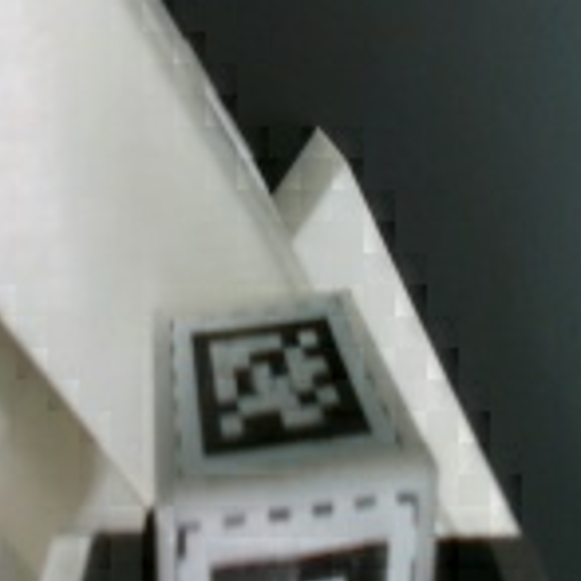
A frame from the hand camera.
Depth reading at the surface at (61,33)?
11.1 centimeters

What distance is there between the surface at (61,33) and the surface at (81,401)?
4.1 centimeters

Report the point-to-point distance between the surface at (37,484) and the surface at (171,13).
8.4 centimeters

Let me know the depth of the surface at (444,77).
20.6 centimeters

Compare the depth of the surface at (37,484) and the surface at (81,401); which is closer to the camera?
The surface at (81,401)

